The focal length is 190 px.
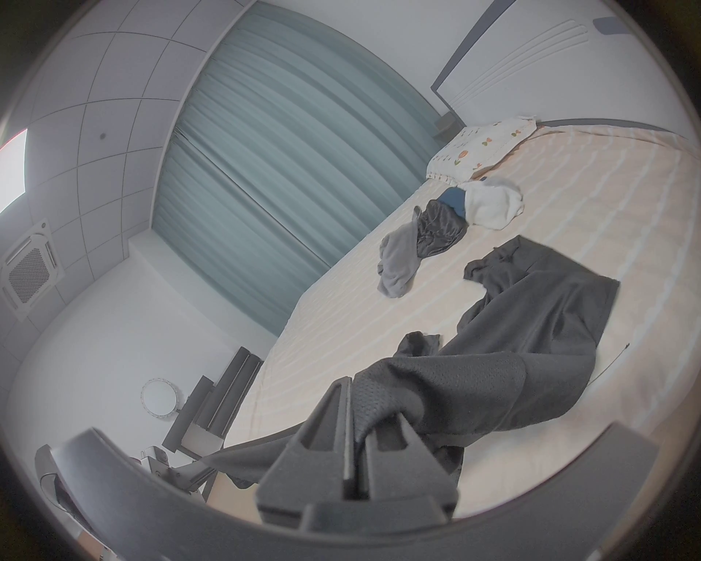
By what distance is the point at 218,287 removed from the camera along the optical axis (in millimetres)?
2460

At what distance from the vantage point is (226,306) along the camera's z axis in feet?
8.18

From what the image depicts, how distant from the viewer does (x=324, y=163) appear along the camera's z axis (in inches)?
56.68

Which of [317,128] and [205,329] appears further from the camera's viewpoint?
[205,329]

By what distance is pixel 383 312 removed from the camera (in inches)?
21.47

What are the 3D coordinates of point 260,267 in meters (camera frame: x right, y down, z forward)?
(-1.065, -0.158, 2.119)

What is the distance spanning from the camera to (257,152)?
142.9 cm

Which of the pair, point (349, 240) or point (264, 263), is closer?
point (349, 240)

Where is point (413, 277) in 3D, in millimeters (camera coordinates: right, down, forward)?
(188, -10, 546)

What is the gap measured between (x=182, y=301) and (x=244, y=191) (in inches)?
68.17

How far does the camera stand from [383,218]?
162.0 cm

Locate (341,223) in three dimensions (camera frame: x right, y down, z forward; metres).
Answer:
(-0.078, -0.528, 1.706)

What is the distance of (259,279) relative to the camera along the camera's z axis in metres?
2.22

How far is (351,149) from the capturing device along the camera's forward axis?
4.436 ft

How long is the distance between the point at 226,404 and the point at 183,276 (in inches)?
73.33

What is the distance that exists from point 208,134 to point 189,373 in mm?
2877

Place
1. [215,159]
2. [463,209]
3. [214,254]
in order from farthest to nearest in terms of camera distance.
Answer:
[214,254], [215,159], [463,209]

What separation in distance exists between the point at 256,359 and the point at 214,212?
2.01m

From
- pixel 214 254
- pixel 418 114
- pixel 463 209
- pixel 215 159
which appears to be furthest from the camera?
pixel 214 254

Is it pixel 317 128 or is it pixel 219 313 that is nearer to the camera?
pixel 317 128

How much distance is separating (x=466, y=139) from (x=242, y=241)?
7.322ft

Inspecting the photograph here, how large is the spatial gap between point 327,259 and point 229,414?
222.0 centimetres

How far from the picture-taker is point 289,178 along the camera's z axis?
1537 mm
